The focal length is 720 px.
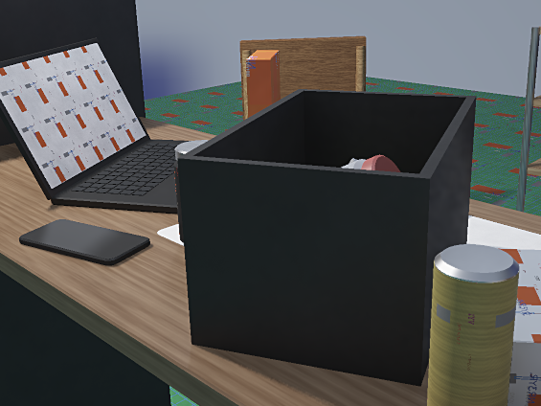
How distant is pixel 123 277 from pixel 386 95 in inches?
13.69

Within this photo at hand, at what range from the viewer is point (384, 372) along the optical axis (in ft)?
1.868

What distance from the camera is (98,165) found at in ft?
3.643

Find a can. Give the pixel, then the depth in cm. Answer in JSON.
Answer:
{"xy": [471, 335], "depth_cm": 45.4}

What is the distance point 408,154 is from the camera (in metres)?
0.806

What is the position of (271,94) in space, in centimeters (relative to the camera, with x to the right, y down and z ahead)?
(0.1, -14.6, 96.4)

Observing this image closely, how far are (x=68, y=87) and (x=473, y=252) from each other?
0.811 m

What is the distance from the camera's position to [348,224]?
0.539m

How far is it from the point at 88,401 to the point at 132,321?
1.001 m

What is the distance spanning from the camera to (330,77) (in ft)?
7.919

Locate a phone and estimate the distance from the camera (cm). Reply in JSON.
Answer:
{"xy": [85, 241], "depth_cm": 84.1}

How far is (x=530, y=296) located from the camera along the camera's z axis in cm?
55.3

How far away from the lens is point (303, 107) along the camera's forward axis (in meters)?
0.829

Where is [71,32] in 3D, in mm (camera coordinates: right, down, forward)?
(-378, -325, 1356)

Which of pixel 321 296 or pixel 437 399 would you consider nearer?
pixel 437 399

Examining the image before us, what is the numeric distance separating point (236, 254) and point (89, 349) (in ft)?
3.510

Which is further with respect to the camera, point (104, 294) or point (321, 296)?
point (104, 294)

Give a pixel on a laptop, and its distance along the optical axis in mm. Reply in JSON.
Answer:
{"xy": [81, 130], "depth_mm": 1104}

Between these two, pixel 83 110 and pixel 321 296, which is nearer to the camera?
pixel 321 296

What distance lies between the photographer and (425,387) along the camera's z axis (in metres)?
0.561
